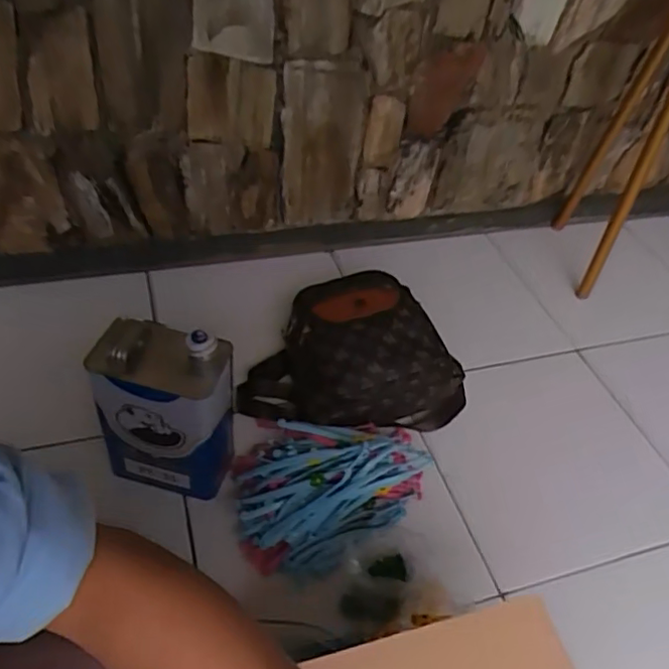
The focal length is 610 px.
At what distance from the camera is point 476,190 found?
1.33 meters

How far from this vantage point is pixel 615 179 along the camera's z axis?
1435 millimetres

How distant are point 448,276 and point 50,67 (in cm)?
84.5

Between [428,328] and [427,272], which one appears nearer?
[428,328]

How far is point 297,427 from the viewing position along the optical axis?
914mm

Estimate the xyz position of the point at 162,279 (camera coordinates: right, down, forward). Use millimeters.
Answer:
(-331, -106, 1170)

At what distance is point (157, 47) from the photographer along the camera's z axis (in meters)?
0.92

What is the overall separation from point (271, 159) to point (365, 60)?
0.798ft

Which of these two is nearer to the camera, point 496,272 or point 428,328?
point 428,328

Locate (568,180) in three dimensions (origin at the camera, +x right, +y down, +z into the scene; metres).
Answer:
(0.537, -0.352, 1.391)

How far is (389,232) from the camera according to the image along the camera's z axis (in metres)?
1.32

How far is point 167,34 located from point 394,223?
0.60 m

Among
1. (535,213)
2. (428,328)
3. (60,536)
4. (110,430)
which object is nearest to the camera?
(60,536)

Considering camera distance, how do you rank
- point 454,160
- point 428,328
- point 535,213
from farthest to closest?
point 535,213, point 454,160, point 428,328

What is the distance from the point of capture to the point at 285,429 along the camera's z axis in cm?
92.7

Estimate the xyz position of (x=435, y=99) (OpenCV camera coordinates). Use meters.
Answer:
(0.192, -0.446, 1.150)

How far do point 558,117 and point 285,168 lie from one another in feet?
1.98

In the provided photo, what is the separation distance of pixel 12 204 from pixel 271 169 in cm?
45.0

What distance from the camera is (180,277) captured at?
1.17 metres

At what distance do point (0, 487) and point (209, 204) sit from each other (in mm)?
946

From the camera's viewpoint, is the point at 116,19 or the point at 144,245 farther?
the point at 144,245

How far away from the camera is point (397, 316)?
38.09 inches

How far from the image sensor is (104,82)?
0.95m
